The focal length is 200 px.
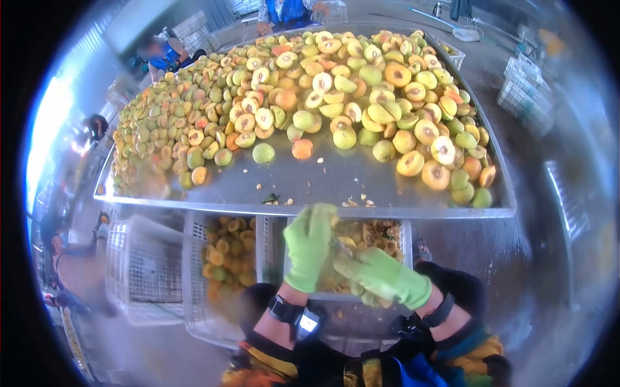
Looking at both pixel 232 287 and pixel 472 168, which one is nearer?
pixel 472 168

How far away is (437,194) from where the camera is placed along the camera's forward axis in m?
0.434

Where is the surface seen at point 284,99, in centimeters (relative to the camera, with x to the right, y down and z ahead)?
(-12.7, -28.8, 50.5)

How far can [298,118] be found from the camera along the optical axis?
48.7cm

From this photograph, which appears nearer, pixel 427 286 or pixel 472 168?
pixel 427 286

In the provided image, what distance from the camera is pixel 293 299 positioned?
0.270 metres

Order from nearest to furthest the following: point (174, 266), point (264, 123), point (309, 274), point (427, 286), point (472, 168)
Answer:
point (427, 286)
point (309, 274)
point (472, 168)
point (264, 123)
point (174, 266)

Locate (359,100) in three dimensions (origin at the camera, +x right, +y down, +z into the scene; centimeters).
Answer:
(8.6, -28.1, 50.5)

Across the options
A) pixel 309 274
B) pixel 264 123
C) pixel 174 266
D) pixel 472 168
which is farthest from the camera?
pixel 174 266

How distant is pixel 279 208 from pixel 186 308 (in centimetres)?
57.9

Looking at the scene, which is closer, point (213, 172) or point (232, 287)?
point (213, 172)

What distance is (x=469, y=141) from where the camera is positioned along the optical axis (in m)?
0.414

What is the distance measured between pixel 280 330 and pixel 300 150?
0.417 meters

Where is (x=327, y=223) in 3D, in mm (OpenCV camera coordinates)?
(-2, 35, 289)

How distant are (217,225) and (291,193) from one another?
47.6 cm

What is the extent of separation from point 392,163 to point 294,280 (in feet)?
1.174

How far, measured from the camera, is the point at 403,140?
1.427 feet

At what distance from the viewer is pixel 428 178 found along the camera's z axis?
0.408 meters

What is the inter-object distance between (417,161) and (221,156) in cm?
52.6

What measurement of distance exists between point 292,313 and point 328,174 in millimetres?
327

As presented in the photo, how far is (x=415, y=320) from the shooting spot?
0.241m

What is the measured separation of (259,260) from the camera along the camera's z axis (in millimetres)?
552

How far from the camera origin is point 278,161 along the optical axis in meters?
0.517
